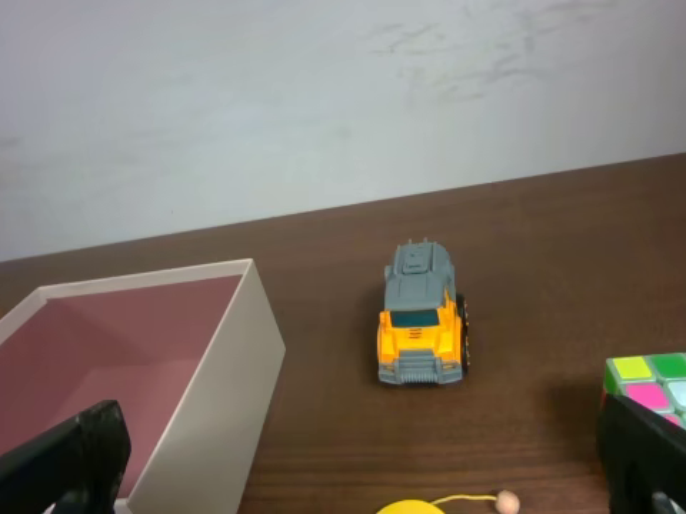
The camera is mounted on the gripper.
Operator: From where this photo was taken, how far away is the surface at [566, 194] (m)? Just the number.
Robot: 0.529
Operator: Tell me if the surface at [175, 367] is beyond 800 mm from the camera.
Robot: Nope
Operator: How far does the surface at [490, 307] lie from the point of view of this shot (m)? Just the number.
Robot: 0.386
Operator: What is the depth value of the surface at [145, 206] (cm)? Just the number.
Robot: 67.2
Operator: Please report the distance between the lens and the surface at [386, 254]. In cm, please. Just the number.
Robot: 49.8
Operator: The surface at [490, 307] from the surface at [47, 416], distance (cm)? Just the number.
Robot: 36.3
